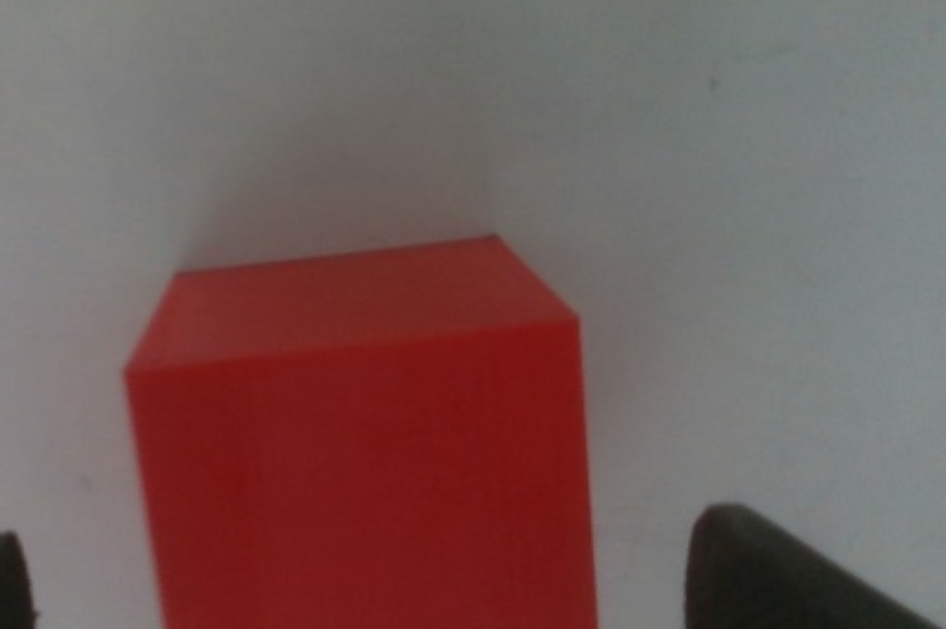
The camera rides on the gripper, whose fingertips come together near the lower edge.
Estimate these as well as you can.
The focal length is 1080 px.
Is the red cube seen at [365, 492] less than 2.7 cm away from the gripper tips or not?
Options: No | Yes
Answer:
Yes
